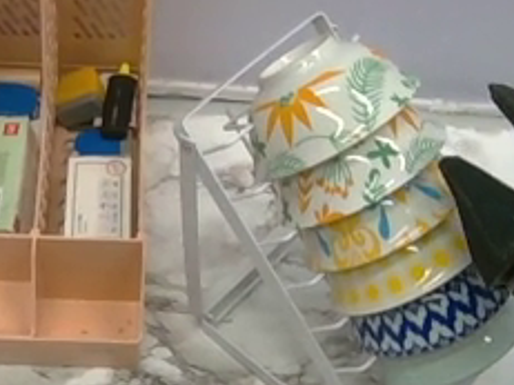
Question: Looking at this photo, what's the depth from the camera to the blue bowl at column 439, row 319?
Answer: 56.3 cm

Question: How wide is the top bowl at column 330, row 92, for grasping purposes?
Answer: 9.3 cm

